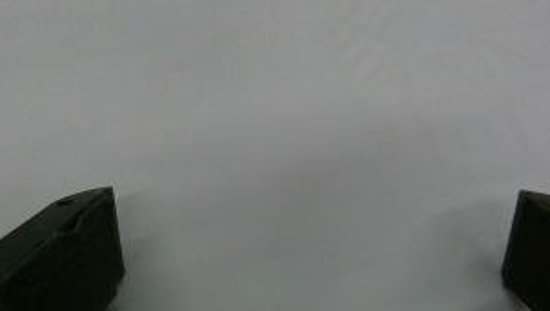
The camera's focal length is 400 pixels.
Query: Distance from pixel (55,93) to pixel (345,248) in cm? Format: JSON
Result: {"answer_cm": 10.4}
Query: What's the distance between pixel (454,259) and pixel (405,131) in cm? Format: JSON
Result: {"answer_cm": 4.0}
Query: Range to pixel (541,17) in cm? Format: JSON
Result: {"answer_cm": 14.4}
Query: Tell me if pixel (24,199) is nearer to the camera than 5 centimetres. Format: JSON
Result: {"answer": false}
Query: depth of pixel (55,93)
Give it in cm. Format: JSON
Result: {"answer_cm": 12.9}
